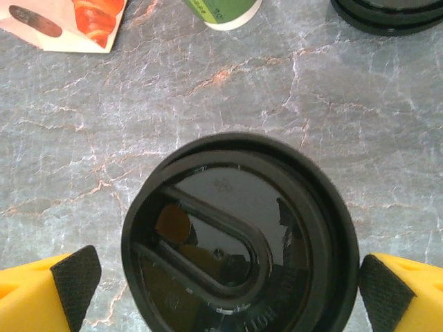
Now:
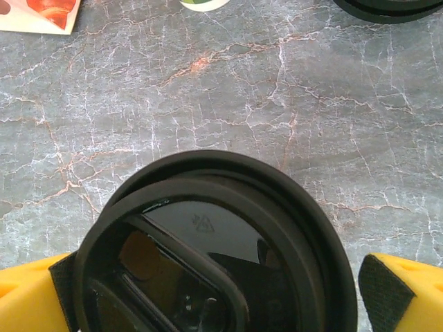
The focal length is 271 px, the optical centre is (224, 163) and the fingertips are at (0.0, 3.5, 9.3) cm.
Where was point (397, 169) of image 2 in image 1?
[405, 170]
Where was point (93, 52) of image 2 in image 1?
[128, 67]
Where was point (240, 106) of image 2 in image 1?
[257, 112]
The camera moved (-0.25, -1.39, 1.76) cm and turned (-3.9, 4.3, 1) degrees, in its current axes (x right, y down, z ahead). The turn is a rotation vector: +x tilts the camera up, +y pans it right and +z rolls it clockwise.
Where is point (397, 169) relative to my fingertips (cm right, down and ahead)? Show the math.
Same point in image 1: (405, 170)
Lens distortion: small
Corrected for the turn = (405, 170) rotated by (3.9, -4.3, -1) degrees = (377, 149)
Disparity in x = 377 - 397 = -20 px
Pixels from centre = 377 - 224 = 153 px
Depth = (focal length * move right - pixels from centre * move ahead) / disparity = (271 * (-0.25) - 153 * 1.76) / (-20) = (-67.75 - 269.28) / (-20) = -337.03 / (-20) = 16.9 cm
Right of the camera = (x - centre x) * depth / focal length = (397 - 224) * 16.9 / 271 = 10.8 cm
Down from the camera = (y - centre y) * depth / focal length = (169 - 163) * 16.9 / 271 = 0.4 cm
Offset = (right, down, depth) - fingertips = (10.8, 0.4, 16.9) - (0.0, 3.5, 9.3) = (10.8, -3.1, 7.6) cm
If I closed now, would that point be between the fingertips? no
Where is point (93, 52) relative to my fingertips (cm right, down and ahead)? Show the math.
Same point in image 1: (128, 67)
Lens distortion: small
Corrected for the turn = (128, 67) rotated by (3.9, -4.3, -1) degrees = (99, 44)
Disparity in y = 44 - 52 = -8 px, too small to triangulate
Estimated depth ~ 23.6 cm
Right of the camera ~ -11.5 cm
Down from the camera ~ -9.8 cm
Offset = (right, down, depth) - fingertips = (-11.5, -9.8, 23.6) - (0.0, 3.5, 9.3) = (-11.5, -13.3, 14.3) cm
If I closed now, would that point be between the fingertips? no
